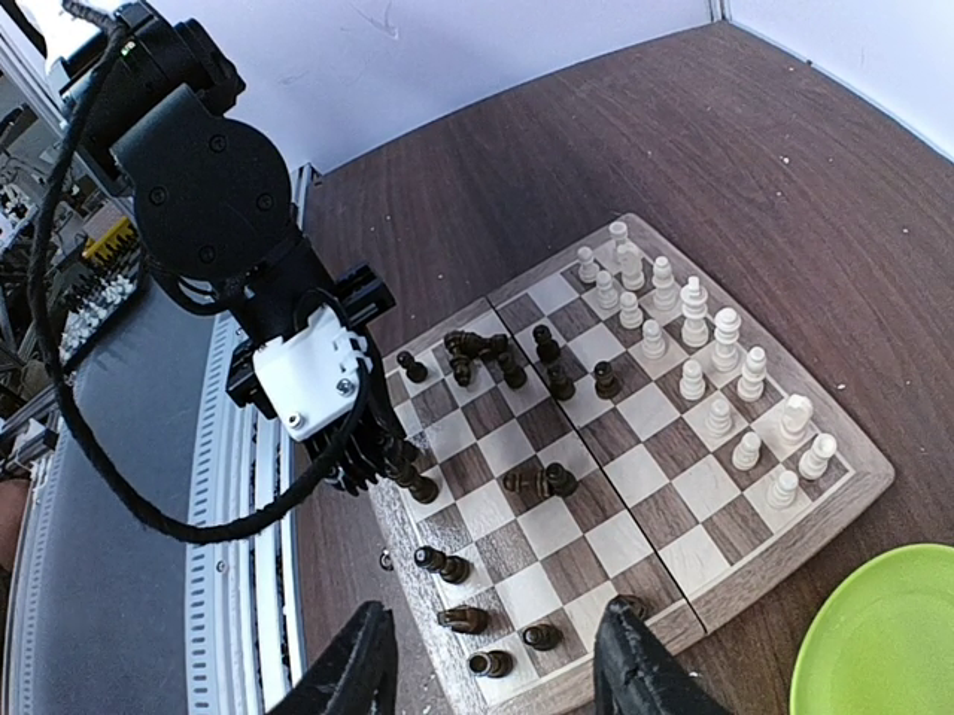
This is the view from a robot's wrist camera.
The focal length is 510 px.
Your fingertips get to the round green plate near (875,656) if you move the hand 21.0 cm to the right, 13.7 cm down and 4.0 cm forward.
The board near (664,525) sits 19.5 cm from the gripper's fingertips.
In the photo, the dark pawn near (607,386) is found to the right of the gripper.
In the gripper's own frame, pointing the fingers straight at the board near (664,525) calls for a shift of 9.7 cm to the right and 10.2 cm down.
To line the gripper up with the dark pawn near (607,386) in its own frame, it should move 7.3 cm to the right and 5.4 cm down.
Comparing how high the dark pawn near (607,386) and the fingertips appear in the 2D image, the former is higher.
